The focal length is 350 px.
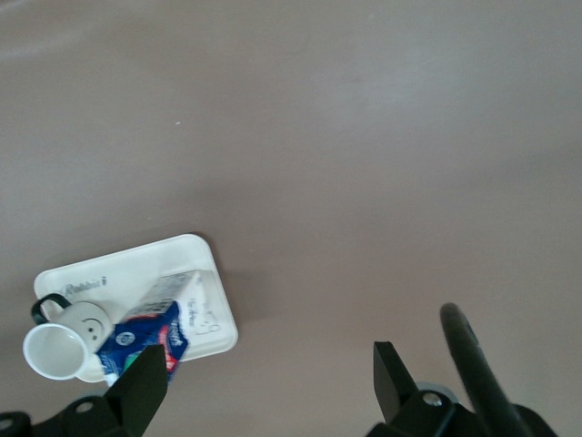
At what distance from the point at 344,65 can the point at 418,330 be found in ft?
1.52

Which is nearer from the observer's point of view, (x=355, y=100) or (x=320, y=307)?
(x=355, y=100)

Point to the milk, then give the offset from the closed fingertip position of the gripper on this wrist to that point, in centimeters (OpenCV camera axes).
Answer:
(145, 332), offset (-16.8, 7.7, 25.9)

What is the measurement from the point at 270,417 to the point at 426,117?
0.60 metres

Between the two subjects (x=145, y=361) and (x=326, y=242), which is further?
(x=326, y=242)

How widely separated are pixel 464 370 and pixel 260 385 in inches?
24.03

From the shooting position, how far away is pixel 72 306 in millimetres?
582

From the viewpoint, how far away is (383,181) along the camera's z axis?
0.56 meters

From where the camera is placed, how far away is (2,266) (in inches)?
23.33

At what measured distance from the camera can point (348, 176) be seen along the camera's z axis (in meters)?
0.56

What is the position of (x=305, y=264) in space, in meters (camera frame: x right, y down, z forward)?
(0.020, 0.075, 0.594)

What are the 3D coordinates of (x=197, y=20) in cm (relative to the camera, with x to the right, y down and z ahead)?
(-13.8, -28.9, 50.7)

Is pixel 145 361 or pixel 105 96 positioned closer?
pixel 145 361

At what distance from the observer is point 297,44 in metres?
0.52

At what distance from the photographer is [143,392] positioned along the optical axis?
125 mm

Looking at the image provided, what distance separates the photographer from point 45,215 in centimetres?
57.3

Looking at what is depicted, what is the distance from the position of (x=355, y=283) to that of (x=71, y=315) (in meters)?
0.46

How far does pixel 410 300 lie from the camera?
2.001ft
